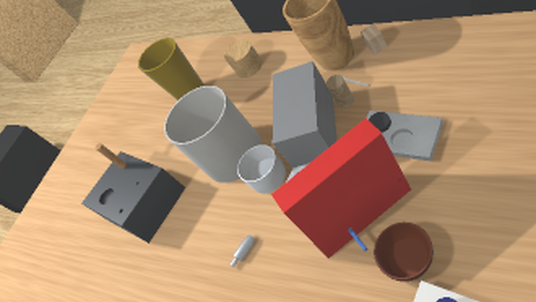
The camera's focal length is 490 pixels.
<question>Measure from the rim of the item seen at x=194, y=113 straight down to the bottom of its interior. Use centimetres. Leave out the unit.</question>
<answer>9</answer>
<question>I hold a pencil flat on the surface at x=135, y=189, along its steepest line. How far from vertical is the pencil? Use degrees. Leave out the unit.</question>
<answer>89</answer>
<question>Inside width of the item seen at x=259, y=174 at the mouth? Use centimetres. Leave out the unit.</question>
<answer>5</answer>
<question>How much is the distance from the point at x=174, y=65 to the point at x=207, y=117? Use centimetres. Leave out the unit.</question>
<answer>10</answer>
